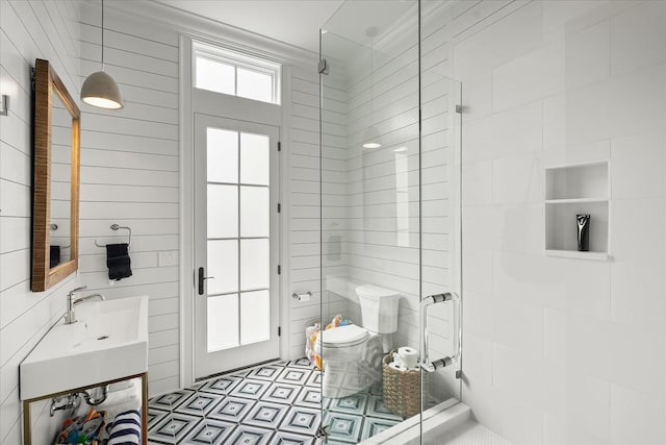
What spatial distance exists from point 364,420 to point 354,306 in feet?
1.69

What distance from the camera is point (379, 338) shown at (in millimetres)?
1467

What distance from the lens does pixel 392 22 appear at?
56.2 inches

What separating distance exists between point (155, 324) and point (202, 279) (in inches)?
17.5

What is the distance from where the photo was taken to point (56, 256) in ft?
5.36

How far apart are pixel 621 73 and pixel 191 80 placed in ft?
8.65

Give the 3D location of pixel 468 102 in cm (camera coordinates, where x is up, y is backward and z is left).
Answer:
(60, -166, -68)

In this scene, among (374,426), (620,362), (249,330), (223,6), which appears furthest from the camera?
(249,330)

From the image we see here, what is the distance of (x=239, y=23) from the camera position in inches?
102

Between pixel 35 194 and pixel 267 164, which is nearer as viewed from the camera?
pixel 35 194

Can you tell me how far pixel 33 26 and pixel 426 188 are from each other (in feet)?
5.82

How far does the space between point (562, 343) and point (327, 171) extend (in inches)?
51.0

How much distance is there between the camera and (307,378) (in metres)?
2.69

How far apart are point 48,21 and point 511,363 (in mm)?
2725

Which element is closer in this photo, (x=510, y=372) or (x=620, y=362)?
(x=620, y=362)

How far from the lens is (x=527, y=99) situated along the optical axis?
1.46 metres

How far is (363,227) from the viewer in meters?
1.52

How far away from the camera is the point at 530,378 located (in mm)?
1479

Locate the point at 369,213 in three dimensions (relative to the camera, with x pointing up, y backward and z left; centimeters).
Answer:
(4, -150, -17)

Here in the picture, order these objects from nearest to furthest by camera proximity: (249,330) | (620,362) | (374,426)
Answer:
(620,362) → (374,426) → (249,330)

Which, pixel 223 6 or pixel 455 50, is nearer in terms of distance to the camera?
pixel 455 50

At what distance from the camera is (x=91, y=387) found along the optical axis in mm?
1368

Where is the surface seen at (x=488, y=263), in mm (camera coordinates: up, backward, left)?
(-201, -1636, -770)
